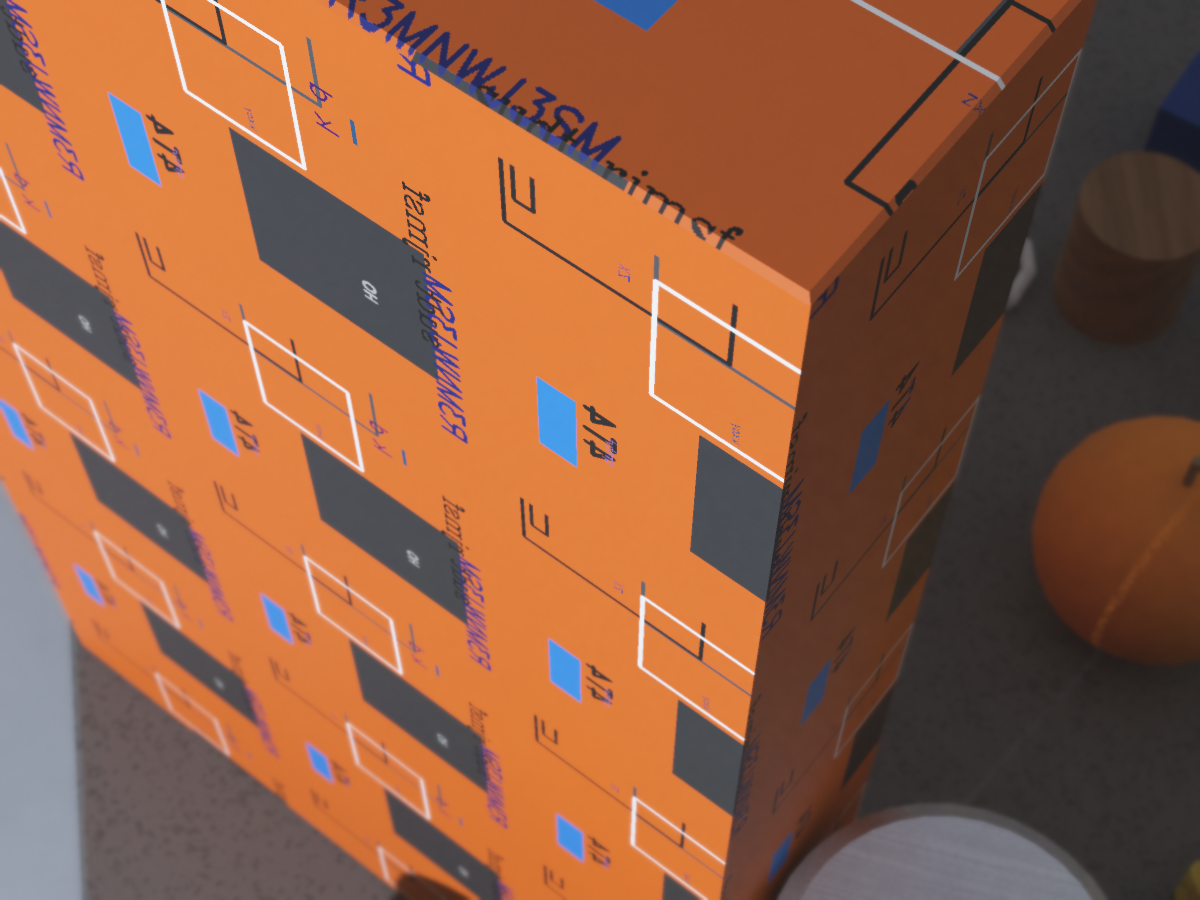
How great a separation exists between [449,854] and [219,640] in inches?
2.57

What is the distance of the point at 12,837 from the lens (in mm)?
1297

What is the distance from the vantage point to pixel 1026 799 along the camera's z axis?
1.659ft

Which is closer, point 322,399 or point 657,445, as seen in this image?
point 657,445

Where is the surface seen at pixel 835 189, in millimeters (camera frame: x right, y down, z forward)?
(23, -25, 201)

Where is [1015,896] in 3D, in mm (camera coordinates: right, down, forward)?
(73, 78, 367)

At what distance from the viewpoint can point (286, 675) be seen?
1.366ft

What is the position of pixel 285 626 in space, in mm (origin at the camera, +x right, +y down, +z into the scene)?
(-59, 33, 391)

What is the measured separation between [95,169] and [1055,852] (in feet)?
0.68

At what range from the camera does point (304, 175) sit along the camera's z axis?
0.24 m

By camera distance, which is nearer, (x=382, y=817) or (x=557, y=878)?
(x=557, y=878)

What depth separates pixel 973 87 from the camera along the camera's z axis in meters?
0.21

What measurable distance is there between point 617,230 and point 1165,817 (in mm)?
343

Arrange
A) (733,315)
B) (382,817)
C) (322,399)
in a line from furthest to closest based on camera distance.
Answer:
1. (382,817)
2. (322,399)
3. (733,315)

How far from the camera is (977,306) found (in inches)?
9.97

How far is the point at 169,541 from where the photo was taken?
401 millimetres

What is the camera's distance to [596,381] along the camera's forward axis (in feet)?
0.77

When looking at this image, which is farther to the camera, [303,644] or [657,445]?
[303,644]

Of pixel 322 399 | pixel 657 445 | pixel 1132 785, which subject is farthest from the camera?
pixel 1132 785

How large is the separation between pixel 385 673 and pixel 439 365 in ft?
0.40

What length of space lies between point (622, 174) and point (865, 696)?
16.6 centimetres

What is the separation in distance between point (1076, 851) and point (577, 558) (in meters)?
0.27

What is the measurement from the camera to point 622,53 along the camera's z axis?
0.687 feet
